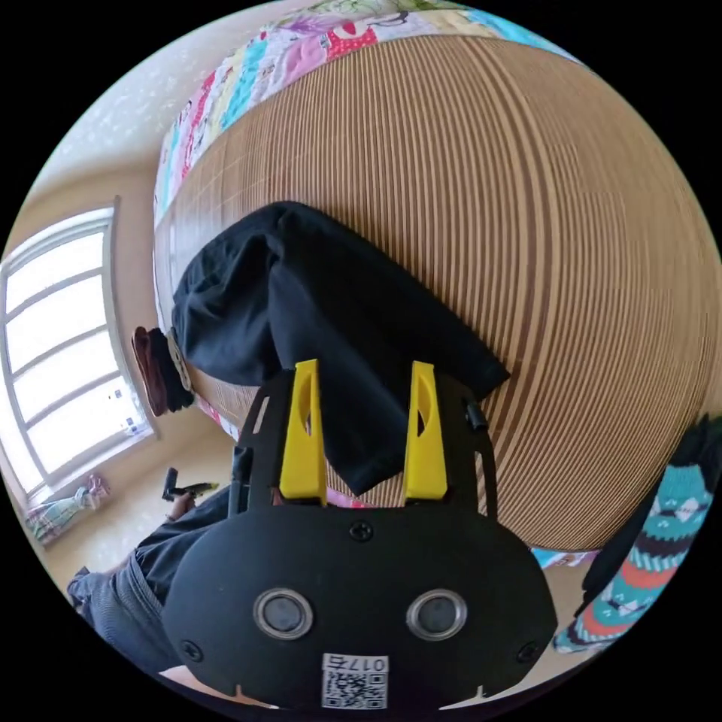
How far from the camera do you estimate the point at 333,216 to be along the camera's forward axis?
0.627 ft

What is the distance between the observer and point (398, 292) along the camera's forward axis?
176 mm

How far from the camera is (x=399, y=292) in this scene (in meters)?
0.176

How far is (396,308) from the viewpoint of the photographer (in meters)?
0.179

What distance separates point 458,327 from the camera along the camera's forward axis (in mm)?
164

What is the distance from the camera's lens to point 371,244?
17.7 cm

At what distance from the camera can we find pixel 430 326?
17.2cm

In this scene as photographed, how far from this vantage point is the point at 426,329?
0.174m

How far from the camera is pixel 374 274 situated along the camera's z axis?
0.181 meters
